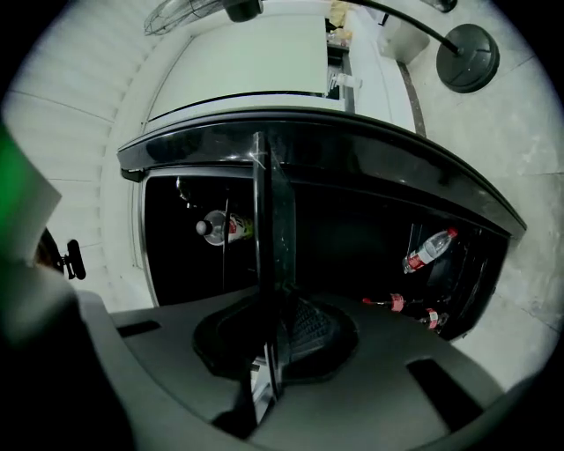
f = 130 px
Operator: Compared with pixel <235, 310>, is pixel <233, 127> closer to the camera?
(A) No
(B) Yes
Robot: A
Operator: Where along the depth axis is pixel <233, 227>, counting from the camera?
(A) 10cm
(B) 31cm
(C) 6cm
(D) 18cm
Robot: B
Operator: Depth reading at pixel <177, 172>?
(A) 10cm
(B) 16cm
(C) 6cm
(D) 28cm
Robot: B
Operator: Assess if pixel <340, 118> is at a larger distance from the camera than pixel <358, 108>.
(A) No
(B) Yes
Robot: A
Operator: Where along the depth axis is pixel <191, 121>, counting from the camera?
(A) 10cm
(B) 5cm
Robot: A
